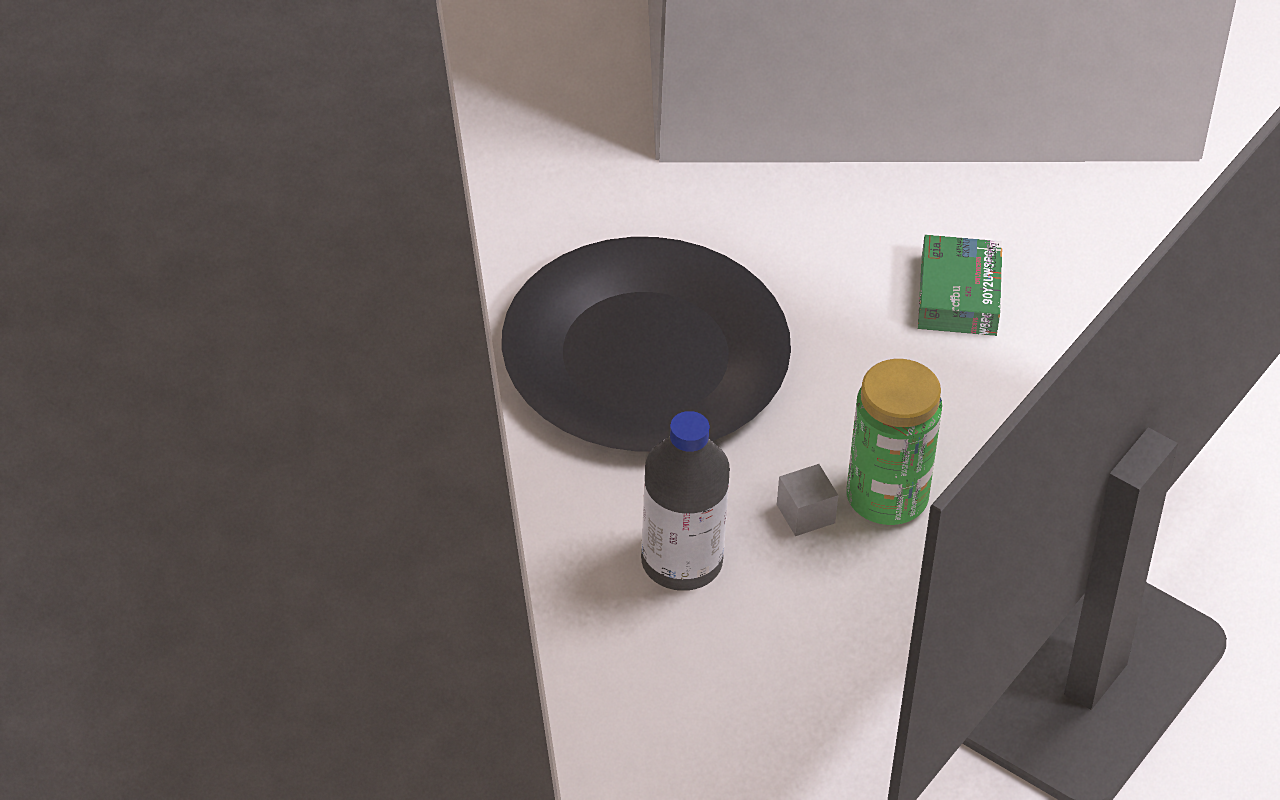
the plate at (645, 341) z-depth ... 2.9 m
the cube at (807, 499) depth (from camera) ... 2.7 m
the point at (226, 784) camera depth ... 3.4 m
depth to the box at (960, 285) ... 2.9 m
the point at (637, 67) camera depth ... 3.1 m
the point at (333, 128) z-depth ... 4.0 m
